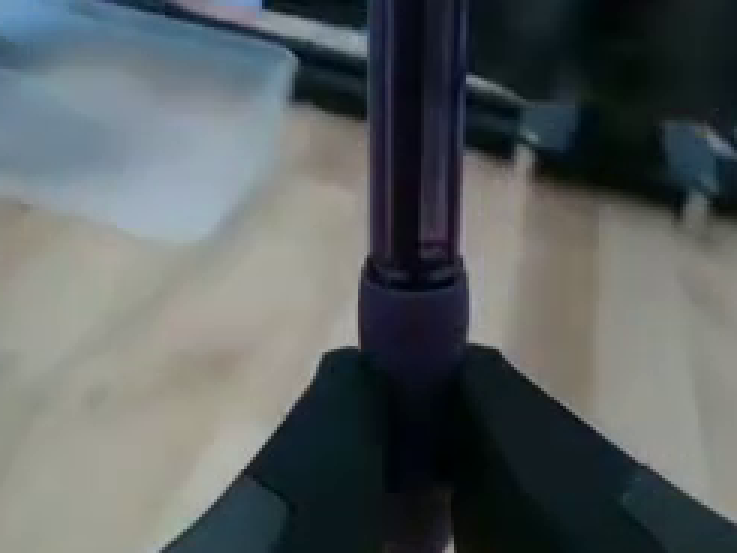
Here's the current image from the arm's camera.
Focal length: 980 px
The purple pen near <407, 34> has a depth from the camera of 3.4 inches.
The spot at pixel <61, 184> has a depth from the camera of 17.1 inches.
The spot at pixel <52, 476> has a depth from the camera of 12.0 inches.
The spot at pixel <479, 160> has a depth from the camera of 23.9 inches.
